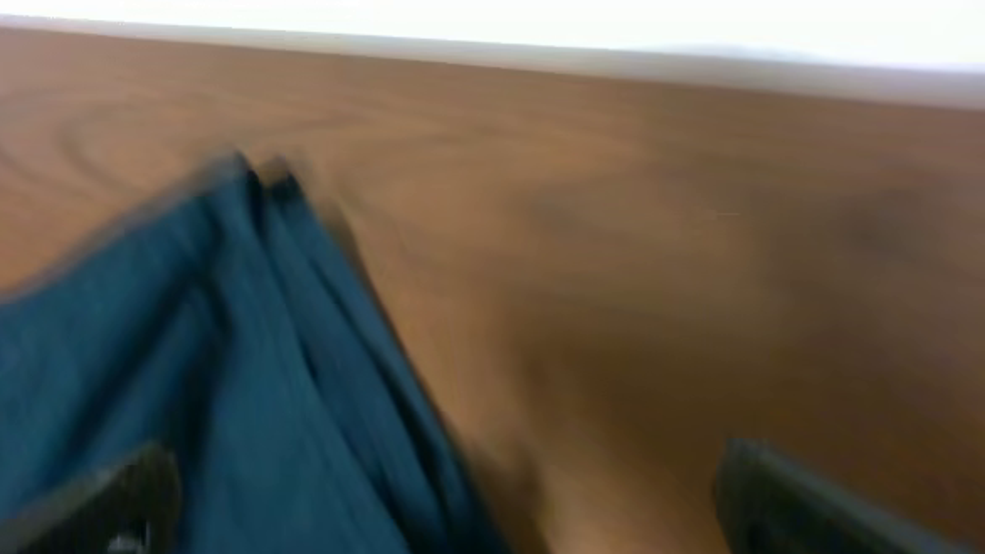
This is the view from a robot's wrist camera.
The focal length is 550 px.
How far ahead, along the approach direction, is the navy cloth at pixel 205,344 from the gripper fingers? 146 millimetres.
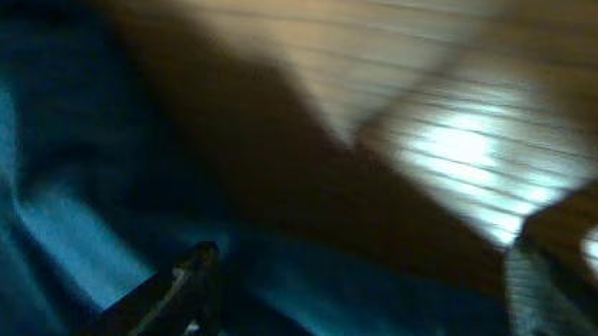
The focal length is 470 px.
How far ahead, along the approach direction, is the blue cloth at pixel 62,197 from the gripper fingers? 32 millimetres.
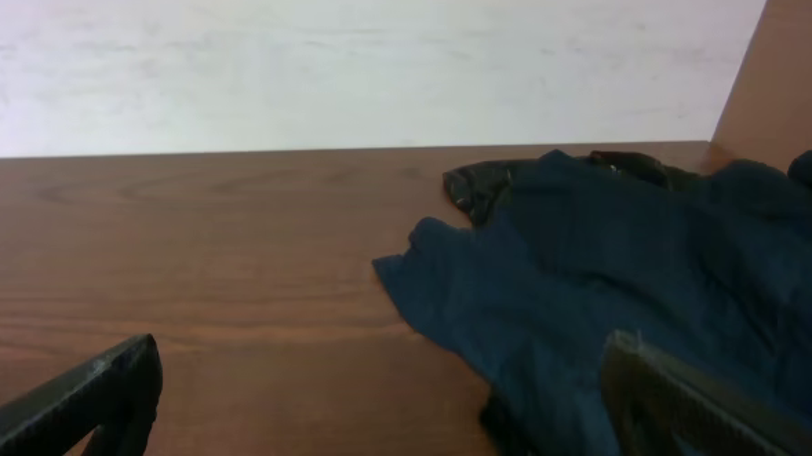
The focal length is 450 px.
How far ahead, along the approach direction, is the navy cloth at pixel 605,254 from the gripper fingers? 224 millimetres.
